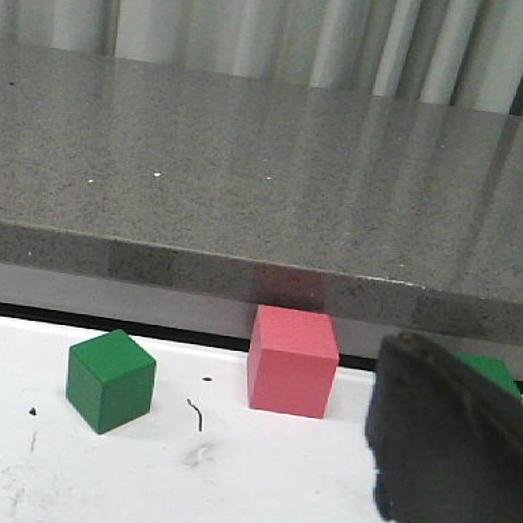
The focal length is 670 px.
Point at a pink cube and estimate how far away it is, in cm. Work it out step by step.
Location: (292, 354)
Edges: (285, 413), (300, 310)
Apparent size = √((300 - 285)² + (413 - 310)²) = 104 px
Real size ≈ 8.3 cm
Depth = focal length · real size / apparent size = 670 · 8.3 / 104 = 53.5 cm
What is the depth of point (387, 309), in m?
0.569
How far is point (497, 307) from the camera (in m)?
0.558
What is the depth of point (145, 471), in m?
0.465
